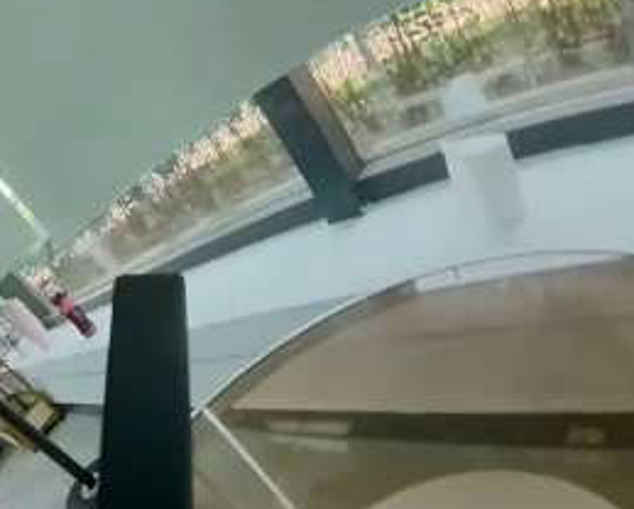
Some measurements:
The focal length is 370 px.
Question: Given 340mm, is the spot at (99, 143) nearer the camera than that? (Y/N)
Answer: N

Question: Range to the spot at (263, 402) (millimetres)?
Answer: roughly 379mm

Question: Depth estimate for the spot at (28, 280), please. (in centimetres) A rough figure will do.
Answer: roughly 148cm

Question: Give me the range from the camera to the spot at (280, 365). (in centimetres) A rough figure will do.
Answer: roughly 39cm

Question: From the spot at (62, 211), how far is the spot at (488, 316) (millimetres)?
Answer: roughly 1063mm

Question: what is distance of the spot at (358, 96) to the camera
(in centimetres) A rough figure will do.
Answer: roughly 80cm

